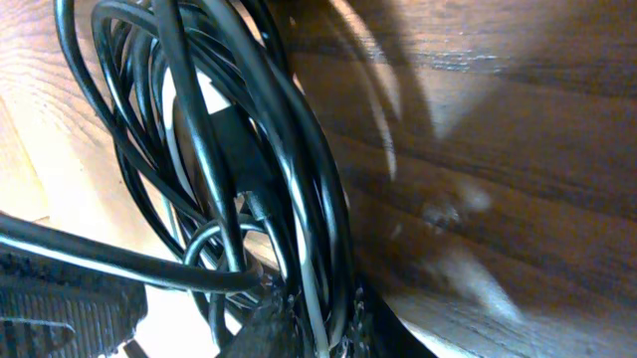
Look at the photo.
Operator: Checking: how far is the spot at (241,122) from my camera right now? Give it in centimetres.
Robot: 7.8
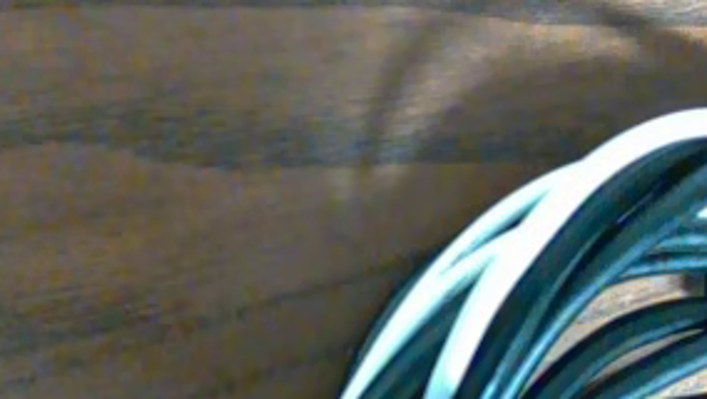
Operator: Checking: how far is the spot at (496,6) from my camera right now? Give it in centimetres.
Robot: 10.0
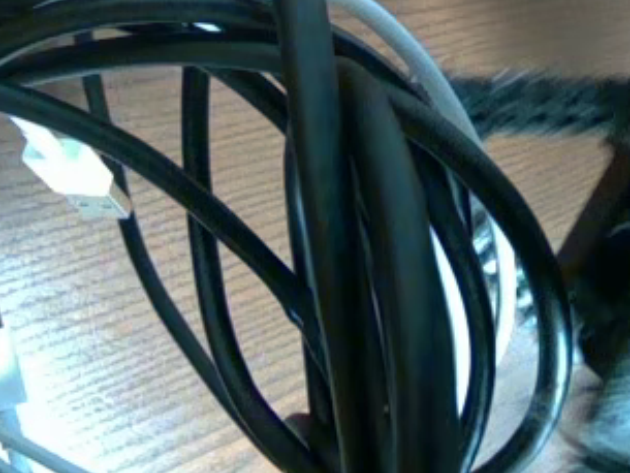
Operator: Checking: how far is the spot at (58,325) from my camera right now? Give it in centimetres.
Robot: 20.3
